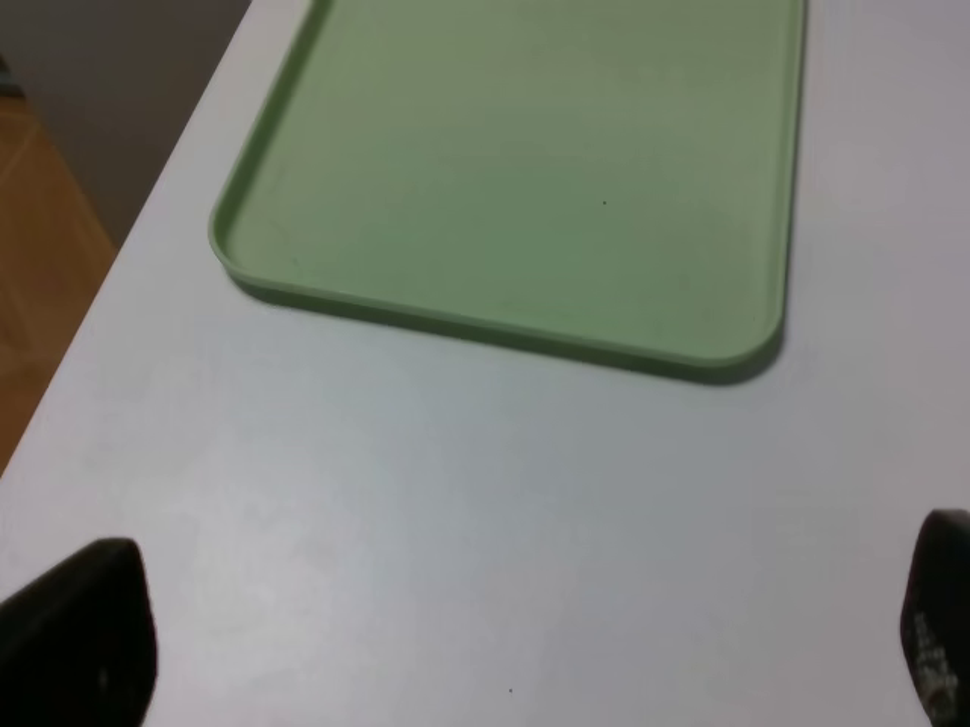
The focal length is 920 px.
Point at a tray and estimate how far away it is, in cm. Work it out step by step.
Location: (547, 174)
Edges: (243, 152), (792, 191)
Size in the image = √((792 - 243)² + (191 - 152)²) = 550 px
Real size ≈ 26.7 cm
Distance from the camera = focal length · real size / size in the image = 920 · 26.7 / 550 = 44.7 cm
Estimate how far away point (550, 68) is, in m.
0.494
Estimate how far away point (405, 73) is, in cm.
49.3
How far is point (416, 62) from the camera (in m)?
0.497
